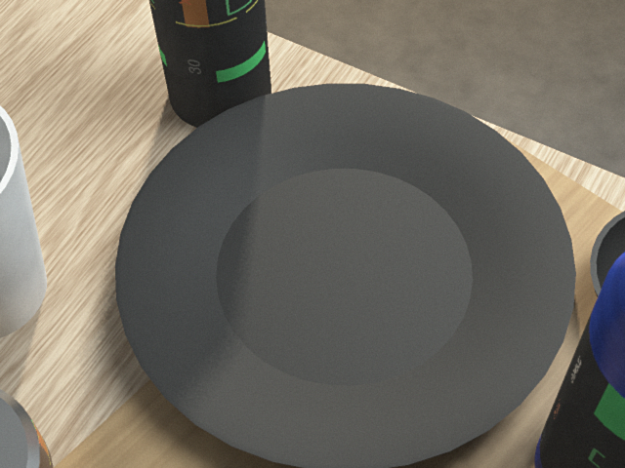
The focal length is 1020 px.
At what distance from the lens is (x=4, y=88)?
0.600m

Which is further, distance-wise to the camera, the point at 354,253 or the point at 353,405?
the point at 354,253

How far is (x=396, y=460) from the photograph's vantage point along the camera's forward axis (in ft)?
1.450

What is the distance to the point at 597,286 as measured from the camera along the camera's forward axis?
48.4 cm

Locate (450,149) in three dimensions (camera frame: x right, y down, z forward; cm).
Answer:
(7.4, -4.5, 54.6)

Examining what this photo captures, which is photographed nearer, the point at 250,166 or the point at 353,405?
the point at 353,405

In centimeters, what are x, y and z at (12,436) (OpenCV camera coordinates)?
(-12.9, 8.7, 43.5)

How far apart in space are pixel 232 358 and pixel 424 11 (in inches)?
57.14

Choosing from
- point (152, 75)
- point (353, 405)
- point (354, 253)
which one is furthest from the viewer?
point (152, 75)

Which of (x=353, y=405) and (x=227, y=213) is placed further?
(x=227, y=213)

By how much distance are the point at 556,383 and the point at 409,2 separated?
4.784ft

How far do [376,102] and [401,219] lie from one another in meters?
0.072

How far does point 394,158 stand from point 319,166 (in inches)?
1.59

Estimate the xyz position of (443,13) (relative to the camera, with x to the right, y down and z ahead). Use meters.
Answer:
(0.237, -0.399, 1.836)

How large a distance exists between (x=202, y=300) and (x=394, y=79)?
1294 millimetres

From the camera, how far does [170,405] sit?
0.480 m

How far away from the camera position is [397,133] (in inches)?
21.85

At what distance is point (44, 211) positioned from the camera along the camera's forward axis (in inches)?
21.61

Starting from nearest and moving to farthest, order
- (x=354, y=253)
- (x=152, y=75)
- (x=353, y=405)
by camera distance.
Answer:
(x=353, y=405) → (x=354, y=253) → (x=152, y=75)

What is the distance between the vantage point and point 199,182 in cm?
53.8

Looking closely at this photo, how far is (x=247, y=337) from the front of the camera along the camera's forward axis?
495 millimetres

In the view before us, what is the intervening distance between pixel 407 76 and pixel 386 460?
1366 mm

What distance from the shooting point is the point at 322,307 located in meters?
0.504
